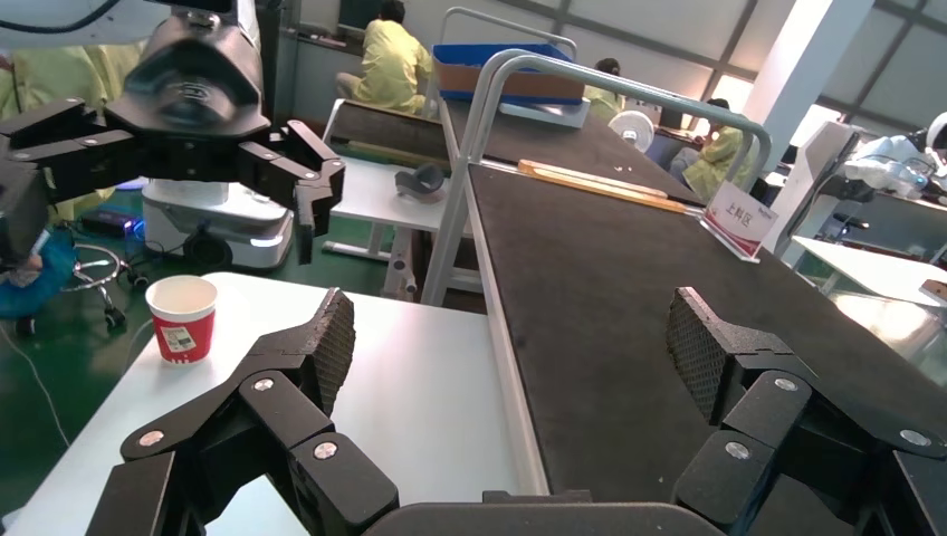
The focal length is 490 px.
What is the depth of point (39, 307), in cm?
157.8
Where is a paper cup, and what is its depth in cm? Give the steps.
Position in the image: (182, 295)
Edge pixels: (181, 276), (181, 363)
Size in the image = 363 - 276 = 87 px
Actual size ~ 12.5 cm
Distance = focal length * actual size / size in the image = 490 * 12.5 / 87 = 70.4 cm
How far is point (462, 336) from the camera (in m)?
0.92
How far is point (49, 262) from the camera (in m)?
1.60
